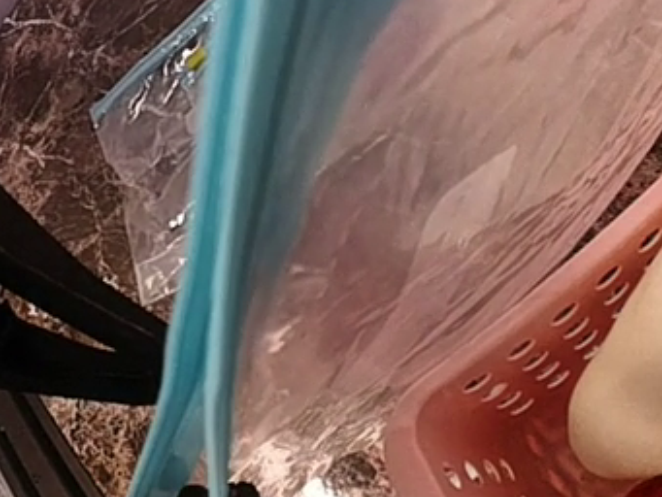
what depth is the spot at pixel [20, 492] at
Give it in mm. 355 millimetres
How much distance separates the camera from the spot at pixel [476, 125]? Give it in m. 0.267 metres
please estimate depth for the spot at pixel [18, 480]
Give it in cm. 35.9 centimetres
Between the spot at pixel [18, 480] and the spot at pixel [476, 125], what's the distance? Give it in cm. 32.6 centimetres
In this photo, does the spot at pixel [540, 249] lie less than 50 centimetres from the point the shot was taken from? yes
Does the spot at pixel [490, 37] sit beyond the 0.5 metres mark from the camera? no
